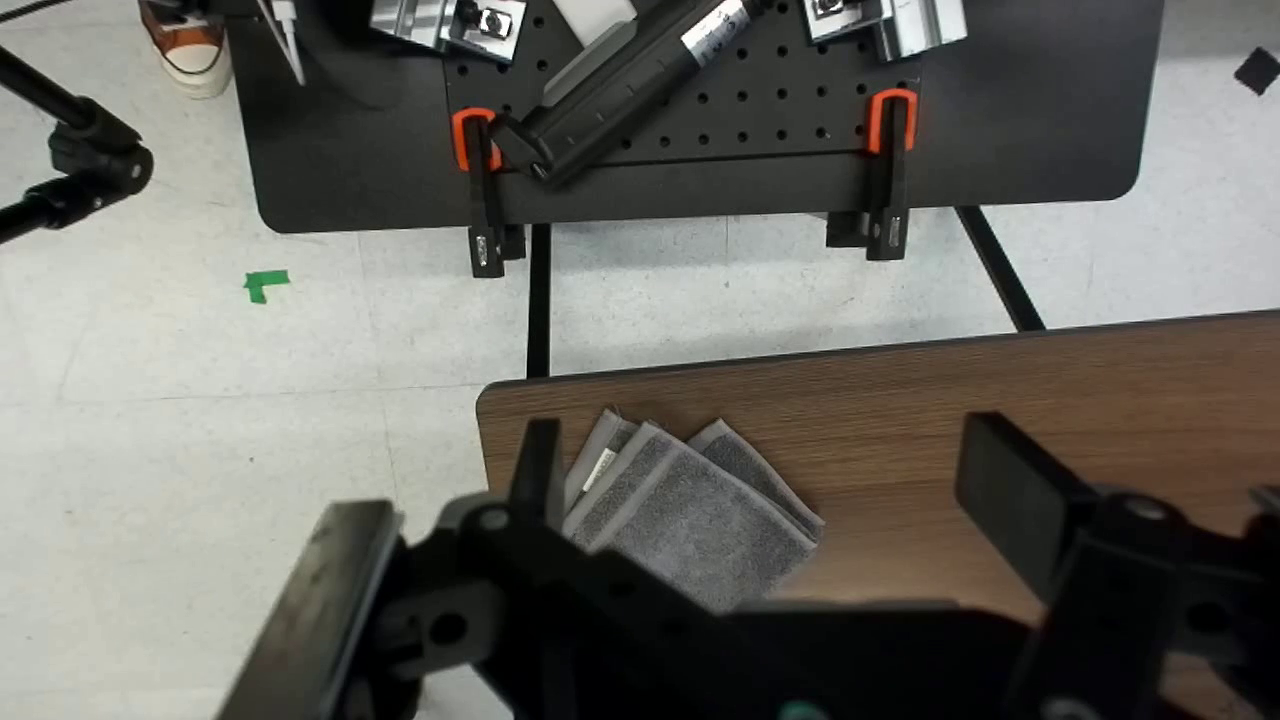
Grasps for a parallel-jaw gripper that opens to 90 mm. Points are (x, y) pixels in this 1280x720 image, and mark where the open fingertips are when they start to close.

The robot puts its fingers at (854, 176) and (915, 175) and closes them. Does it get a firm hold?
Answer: Yes

